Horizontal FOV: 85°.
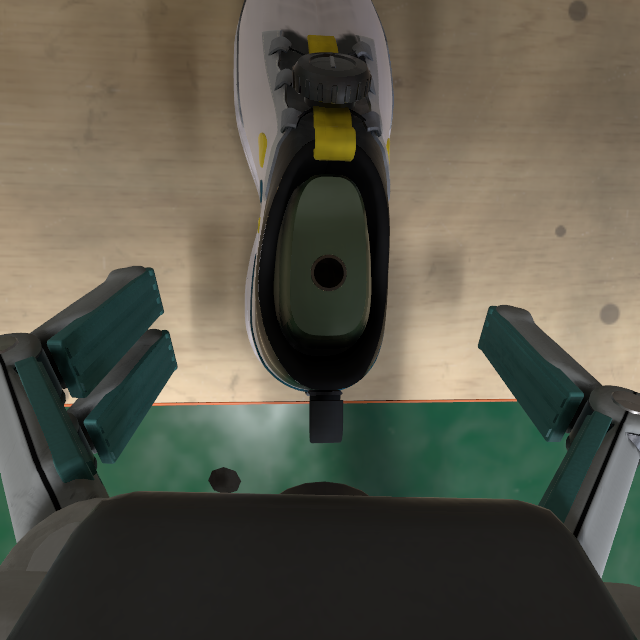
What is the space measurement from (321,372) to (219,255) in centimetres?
12.8

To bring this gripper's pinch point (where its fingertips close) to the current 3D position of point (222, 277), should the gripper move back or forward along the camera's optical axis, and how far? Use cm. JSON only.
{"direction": "forward", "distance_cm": 7.7}

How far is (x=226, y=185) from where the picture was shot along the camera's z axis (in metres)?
0.20

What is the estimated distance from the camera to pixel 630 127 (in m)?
0.22

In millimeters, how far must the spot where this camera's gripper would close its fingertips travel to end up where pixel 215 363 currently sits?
109

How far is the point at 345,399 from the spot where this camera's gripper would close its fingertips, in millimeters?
105

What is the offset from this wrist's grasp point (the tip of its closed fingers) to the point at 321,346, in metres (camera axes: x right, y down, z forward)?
(-0.001, 0.009, -0.001)

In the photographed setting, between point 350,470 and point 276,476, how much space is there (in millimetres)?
71

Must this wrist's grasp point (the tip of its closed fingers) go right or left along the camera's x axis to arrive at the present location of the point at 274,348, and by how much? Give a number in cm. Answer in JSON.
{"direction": "left", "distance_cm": 1.7}

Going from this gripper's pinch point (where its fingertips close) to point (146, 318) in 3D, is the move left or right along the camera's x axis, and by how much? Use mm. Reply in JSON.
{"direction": "left", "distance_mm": 60}

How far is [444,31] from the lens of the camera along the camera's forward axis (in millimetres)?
206

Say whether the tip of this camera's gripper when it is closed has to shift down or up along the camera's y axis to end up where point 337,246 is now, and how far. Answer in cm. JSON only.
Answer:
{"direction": "up", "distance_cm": 2.5}

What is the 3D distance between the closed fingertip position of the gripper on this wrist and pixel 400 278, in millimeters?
103

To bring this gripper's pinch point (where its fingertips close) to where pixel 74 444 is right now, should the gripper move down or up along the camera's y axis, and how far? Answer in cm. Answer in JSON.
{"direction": "down", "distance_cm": 1.9}

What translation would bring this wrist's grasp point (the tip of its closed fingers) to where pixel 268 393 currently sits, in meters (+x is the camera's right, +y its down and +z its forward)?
(-0.034, 0.045, 0.087)

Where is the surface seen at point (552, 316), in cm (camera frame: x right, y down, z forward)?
(15.4, -0.2, 22.9)

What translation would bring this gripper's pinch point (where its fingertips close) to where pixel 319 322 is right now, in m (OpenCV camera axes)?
(-0.002, 0.000, -0.019)

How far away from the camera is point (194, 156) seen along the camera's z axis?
20.2cm

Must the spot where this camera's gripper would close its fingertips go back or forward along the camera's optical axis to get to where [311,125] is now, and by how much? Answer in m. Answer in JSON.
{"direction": "back", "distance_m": 0.030}

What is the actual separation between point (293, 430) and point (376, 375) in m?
0.14
